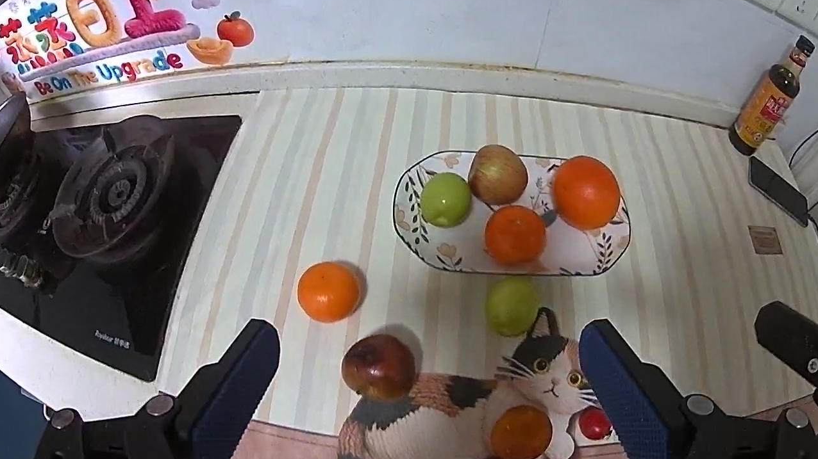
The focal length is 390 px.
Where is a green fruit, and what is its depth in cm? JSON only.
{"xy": [443, 201], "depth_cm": 40.8}
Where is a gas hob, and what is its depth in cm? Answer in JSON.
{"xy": [103, 198], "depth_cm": 44.5}
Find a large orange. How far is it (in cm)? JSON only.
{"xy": [586, 191], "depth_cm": 39.6}
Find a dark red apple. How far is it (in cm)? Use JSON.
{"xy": [378, 367], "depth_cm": 31.3}
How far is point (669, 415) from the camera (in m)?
0.064
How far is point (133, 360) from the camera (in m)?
0.349
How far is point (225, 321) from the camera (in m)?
0.388
